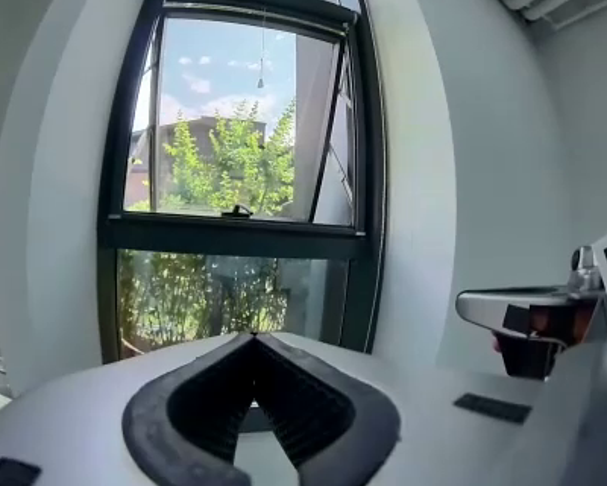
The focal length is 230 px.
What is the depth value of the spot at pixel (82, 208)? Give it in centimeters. 33.5 cm
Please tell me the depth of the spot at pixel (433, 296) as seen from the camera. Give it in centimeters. 52.6 cm
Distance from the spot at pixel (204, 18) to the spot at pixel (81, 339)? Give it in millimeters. 1042 mm
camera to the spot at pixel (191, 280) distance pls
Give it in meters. 0.694 m
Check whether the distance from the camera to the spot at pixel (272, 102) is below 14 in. Nope
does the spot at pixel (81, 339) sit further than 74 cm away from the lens Nope
